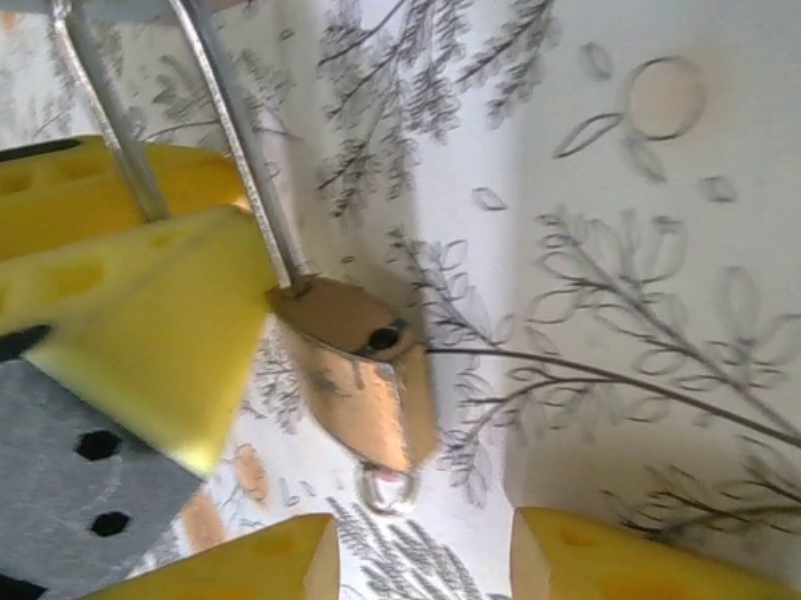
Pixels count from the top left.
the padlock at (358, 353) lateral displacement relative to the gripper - 1.0 centimeters left
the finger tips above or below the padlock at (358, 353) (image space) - below
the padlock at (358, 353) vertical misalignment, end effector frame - 2.7 centimeters up
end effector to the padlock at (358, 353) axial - 0.9 centimeters
